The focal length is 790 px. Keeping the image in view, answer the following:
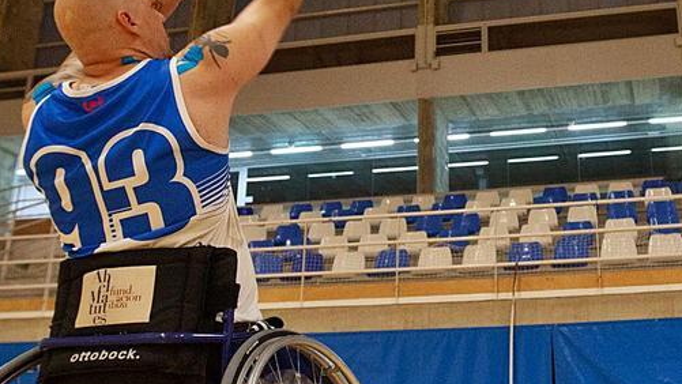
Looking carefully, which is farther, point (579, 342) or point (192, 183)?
point (579, 342)

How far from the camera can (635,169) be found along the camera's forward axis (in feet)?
47.7

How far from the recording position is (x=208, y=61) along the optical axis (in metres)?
1.68

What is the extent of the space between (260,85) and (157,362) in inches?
528

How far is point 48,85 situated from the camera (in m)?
1.89

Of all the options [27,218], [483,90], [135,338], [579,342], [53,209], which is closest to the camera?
[135,338]

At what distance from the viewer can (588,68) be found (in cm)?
1259

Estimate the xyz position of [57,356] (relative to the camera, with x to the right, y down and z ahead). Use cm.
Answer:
(-52, 31, 167)

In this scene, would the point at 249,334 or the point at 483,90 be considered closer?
the point at 249,334

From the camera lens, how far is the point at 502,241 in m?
9.34

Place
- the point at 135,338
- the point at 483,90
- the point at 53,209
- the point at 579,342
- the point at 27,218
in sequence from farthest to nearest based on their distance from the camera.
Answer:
1. the point at 27,218
2. the point at 483,90
3. the point at 579,342
4. the point at 53,209
5. the point at 135,338

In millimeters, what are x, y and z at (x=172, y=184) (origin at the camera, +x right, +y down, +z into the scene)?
(-324, -19, 1690)

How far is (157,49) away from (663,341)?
19.8ft

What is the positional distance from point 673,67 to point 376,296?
701 cm

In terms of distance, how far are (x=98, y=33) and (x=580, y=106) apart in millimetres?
13467

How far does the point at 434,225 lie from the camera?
11.7 m

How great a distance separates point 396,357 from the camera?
7.66m

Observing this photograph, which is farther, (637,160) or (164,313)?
(637,160)

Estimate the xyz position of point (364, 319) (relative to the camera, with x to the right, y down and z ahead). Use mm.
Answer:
(272, 1260, 8118)

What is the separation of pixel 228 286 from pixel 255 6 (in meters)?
0.60

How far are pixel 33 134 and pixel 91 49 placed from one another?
0.70 ft

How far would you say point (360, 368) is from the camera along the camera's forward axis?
774 centimetres

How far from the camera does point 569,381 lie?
7008mm
